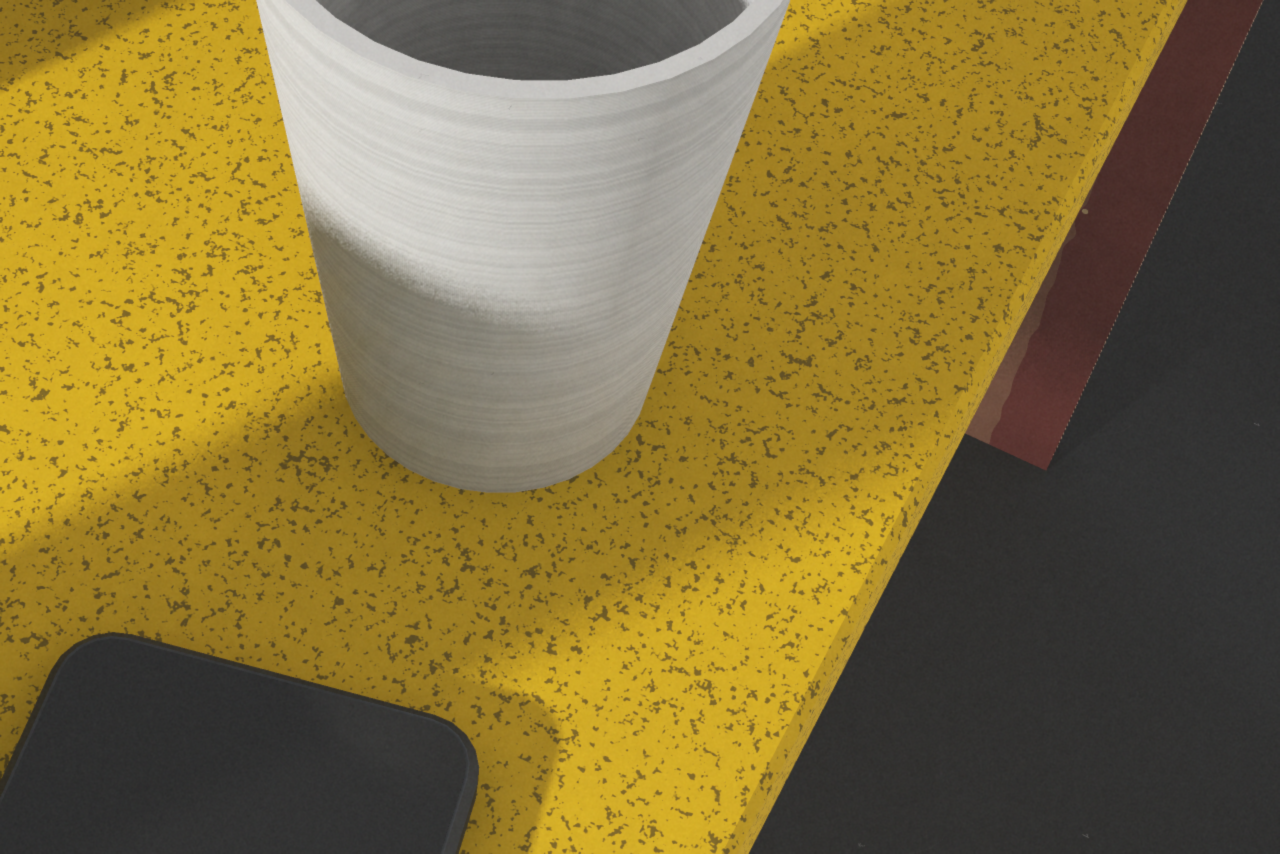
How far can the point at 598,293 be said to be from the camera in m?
0.315

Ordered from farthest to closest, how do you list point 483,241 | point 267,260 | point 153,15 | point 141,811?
point 153,15, point 267,260, point 141,811, point 483,241

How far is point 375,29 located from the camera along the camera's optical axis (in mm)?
342

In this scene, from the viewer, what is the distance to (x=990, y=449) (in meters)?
1.297

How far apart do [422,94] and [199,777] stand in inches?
4.52

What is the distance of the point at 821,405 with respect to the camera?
15.08 inches

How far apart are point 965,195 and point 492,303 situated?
0.134 metres

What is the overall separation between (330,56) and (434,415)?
8.4 centimetres

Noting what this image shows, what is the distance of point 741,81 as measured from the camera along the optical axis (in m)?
0.289

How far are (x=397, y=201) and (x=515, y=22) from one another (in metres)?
0.069

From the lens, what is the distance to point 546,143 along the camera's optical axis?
27.7 centimetres

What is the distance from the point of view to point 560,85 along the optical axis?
0.270 metres

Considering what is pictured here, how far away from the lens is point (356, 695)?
1.101 ft

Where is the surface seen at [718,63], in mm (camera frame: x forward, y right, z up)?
(277, 10, 47)

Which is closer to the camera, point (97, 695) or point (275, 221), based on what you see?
point (97, 695)

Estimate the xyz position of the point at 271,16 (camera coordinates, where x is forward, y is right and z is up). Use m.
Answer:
(0.284, -0.048, 0.054)

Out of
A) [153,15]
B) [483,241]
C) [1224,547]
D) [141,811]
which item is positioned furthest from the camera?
[1224,547]

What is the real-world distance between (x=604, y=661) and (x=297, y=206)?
107 millimetres

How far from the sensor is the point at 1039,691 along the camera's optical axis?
1208mm

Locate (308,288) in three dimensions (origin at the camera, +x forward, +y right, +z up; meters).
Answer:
(0.387, -0.059, 0.025)

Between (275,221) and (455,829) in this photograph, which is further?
(275,221)

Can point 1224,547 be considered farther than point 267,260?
Yes

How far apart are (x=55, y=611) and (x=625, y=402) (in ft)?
0.321
